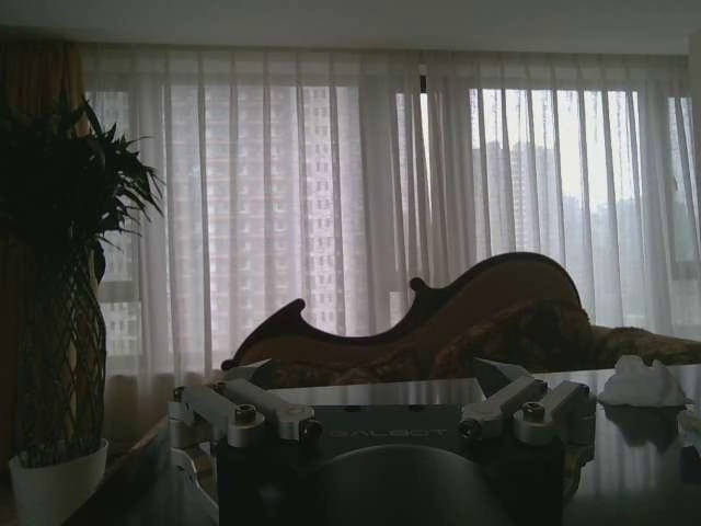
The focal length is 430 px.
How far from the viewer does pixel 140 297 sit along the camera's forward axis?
2422 millimetres

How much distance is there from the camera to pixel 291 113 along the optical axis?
2531 mm

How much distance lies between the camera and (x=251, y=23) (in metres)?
2.139

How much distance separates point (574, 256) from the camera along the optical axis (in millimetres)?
2698

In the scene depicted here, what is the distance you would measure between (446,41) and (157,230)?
194.2 centimetres

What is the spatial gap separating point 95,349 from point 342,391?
1467 mm

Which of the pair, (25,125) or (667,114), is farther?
(667,114)

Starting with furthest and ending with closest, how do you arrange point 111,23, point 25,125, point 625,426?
point 111,23
point 25,125
point 625,426

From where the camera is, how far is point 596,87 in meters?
2.754

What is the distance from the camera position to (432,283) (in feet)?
8.450

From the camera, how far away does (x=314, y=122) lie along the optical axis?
2.545 metres

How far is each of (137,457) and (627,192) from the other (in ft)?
10.291

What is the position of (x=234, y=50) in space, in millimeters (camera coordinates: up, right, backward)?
(1263, -672, -2503)

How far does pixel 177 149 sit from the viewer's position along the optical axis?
8.058 feet

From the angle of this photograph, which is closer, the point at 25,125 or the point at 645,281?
the point at 25,125

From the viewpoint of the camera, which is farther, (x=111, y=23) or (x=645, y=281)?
(x=645, y=281)

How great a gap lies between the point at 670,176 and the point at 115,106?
11.372 feet

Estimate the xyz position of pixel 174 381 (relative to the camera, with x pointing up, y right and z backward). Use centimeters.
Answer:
(-62.2, -95.2, -233.0)

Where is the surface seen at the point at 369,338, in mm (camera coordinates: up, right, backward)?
(-320, 88, -1952)

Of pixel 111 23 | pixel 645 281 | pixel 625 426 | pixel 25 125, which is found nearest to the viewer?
pixel 625 426

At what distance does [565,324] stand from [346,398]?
1417 millimetres

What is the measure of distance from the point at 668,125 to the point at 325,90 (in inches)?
88.81

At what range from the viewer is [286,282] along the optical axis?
249.8 cm
